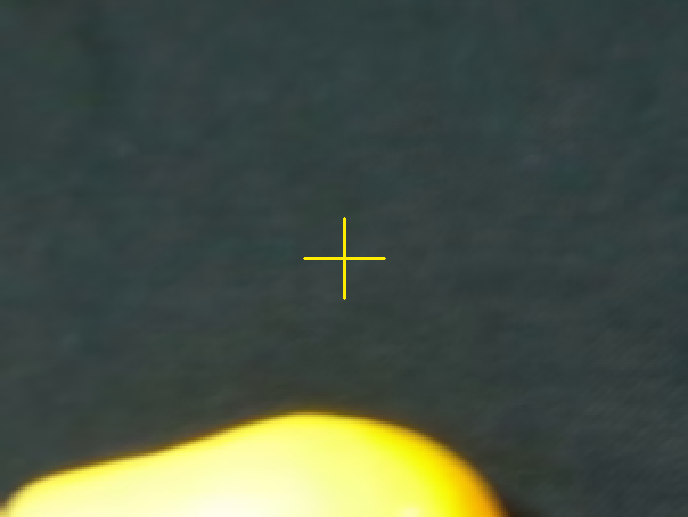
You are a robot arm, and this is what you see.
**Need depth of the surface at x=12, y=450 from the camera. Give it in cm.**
36.3

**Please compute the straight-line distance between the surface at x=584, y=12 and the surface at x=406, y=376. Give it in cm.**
14.2

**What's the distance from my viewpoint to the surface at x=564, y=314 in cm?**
36.4

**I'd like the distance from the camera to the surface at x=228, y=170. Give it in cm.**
39.1

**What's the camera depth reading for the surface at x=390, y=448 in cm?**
30.1

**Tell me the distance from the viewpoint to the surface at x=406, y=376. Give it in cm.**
36.1

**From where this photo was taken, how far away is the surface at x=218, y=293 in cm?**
37.6

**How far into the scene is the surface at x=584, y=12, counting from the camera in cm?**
40.0

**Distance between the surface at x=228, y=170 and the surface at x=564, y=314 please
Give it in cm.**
12.0

